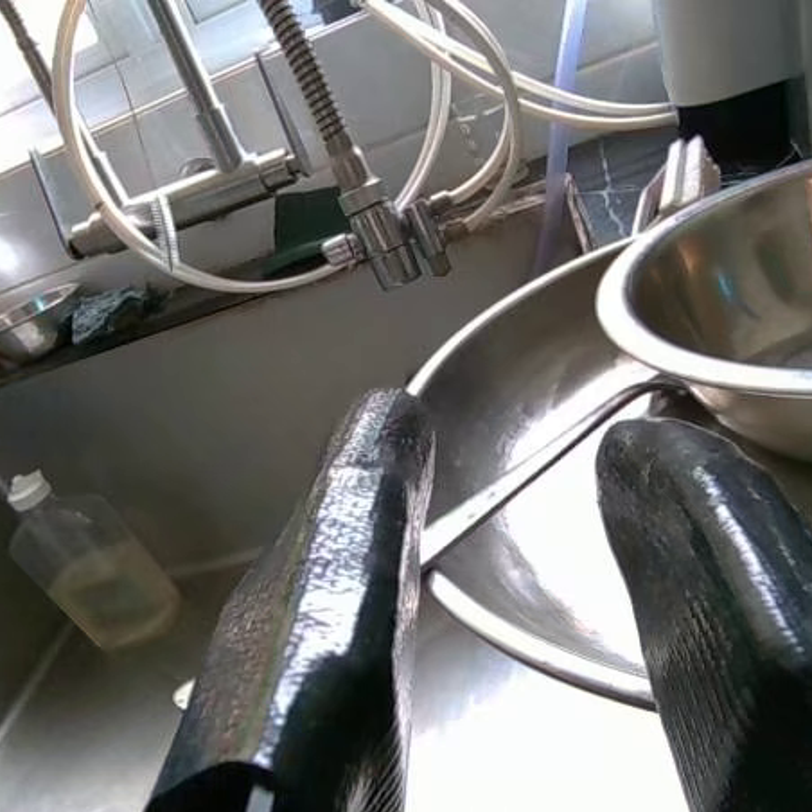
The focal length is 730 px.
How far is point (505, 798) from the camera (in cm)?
38.7
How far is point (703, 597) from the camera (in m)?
0.07
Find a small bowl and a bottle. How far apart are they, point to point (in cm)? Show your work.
Small bowl: pixel (26, 333), depth ≈ 55.7 cm
Bottle: pixel (74, 543), depth ≈ 57.3 cm
Gap in the image plane ≈ 16.7 cm
Depth gap = 57.3 - 55.7 = 1.6 cm
Distance = √(gap in the image plane² + depth gap²) = √(16.7² + 1.6²) = 16.8 cm
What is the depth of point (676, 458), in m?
0.08
